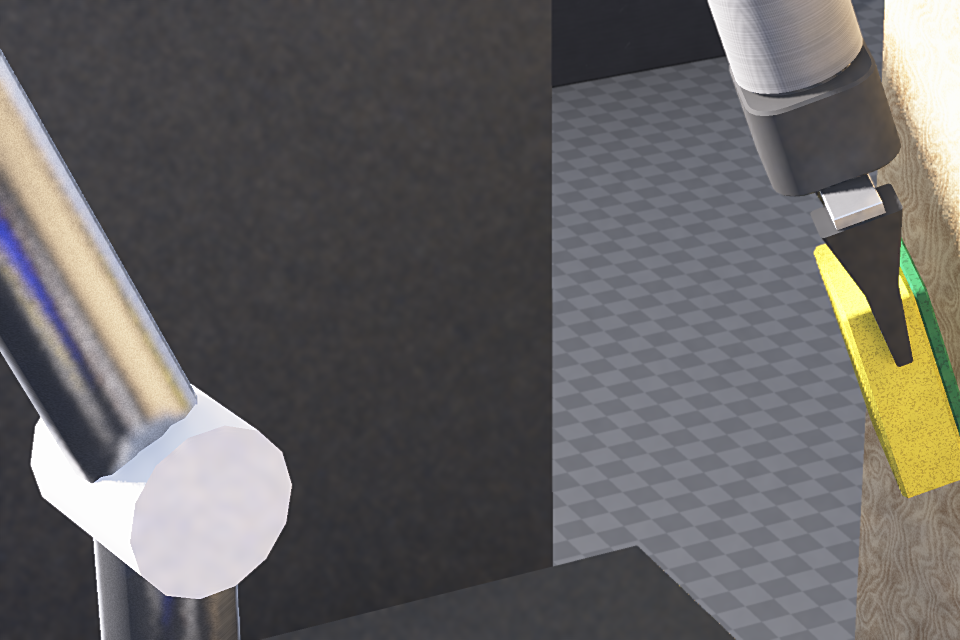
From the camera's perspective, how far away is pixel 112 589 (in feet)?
3.639

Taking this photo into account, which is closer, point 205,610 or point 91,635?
point 205,610

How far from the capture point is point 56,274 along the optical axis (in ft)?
3.344

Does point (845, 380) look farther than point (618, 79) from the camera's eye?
No

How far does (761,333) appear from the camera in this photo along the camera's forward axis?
3.290 m

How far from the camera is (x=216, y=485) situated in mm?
1079

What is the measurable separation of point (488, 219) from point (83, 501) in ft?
1.384

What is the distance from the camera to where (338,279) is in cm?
144.2

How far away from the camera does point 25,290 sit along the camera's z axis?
40.09 inches

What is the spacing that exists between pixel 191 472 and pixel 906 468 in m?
0.387

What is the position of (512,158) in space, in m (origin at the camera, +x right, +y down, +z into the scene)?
(0.016, -0.079, 1.458)

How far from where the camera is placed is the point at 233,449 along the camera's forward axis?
1.078 meters

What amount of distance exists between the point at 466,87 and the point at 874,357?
26.0 centimetres

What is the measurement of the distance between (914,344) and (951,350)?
11.1 centimetres

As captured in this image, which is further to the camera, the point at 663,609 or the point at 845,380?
the point at 845,380

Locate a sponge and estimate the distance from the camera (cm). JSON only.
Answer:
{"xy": [905, 392], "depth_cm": 130.2}

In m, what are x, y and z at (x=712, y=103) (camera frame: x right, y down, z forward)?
(0.306, -0.285, 3.920)

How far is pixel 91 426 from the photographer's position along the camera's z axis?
1.059 meters
